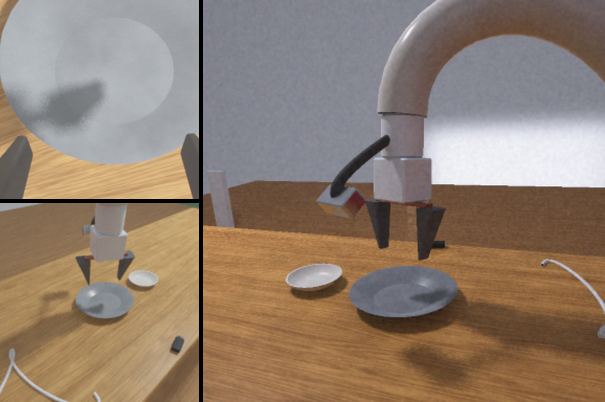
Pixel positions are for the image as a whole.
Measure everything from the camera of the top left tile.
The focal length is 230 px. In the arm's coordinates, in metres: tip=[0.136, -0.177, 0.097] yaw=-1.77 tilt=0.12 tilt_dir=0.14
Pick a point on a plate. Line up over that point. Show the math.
Plate: at (116, 67)
Spot straight below the gripper: (109, 78)
Error right in the image ≈ 0.005 m
Error up in the image ≈ 0.009 m
Image right, in the arm's axes = (cos(yaw), sin(yaw)) = (cos(-1.77), sin(-1.77)) = (-0.198, -0.980)
Image up, in the arm's axes = (-sin(yaw), cos(yaw)) = (0.980, -0.198)
Move = error right · image right + error up · image up = 0.005 · (-0.198, -0.980) + 0.009 · (0.980, -0.198) = (0.008, -0.007) m
Goal = tip + move = (0.136, -0.177) + (0.008, -0.007) = (0.144, -0.184) m
Length of the move = √(0.008² + (-0.007)²) = 0.011 m
Lined up before moving (within 0.02 m)? 0.011 < 0.02, so yes
